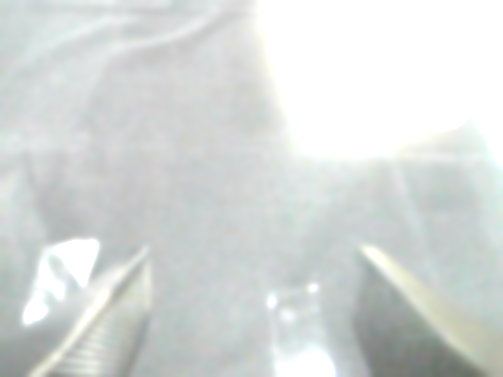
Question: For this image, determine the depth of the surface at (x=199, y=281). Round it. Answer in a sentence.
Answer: The z-distance from the camera to the surface at (x=199, y=281) is 38 cm.

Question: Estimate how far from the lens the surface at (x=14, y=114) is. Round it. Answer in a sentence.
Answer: Measured from the camera, the surface at (x=14, y=114) is 50 cm away.

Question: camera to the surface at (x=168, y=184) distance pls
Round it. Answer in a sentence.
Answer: The distance from the camera to the surface at (x=168, y=184) is 45 cm.

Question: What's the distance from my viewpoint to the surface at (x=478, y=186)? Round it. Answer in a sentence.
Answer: The depth of the surface at (x=478, y=186) is 46 cm.

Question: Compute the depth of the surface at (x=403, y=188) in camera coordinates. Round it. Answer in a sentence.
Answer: The camera sees the surface at (x=403, y=188) at a depth of 46 cm.

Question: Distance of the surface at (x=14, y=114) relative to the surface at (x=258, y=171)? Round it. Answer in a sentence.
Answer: The 3D distance between the surface at (x=258, y=171) and the surface at (x=14, y=114) comes to 32 cm.

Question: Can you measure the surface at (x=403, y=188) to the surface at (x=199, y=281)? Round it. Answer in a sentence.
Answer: A straight line from the surface at (x=403, y=188) to the surface at (x=199, y=281) would be 25 cm long.

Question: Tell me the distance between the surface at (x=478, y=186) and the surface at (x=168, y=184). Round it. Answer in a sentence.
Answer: The direct distance between the surface at (x=478, y=186) and the surface at (x=168, y=184) works out to 36 cm.

